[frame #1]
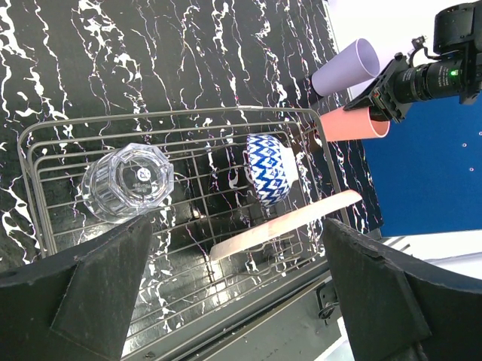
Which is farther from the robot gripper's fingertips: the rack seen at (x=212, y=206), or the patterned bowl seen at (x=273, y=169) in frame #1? the rack
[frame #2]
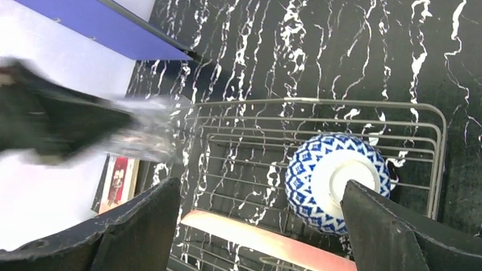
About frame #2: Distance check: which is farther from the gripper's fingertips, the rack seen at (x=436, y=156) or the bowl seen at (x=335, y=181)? the rack
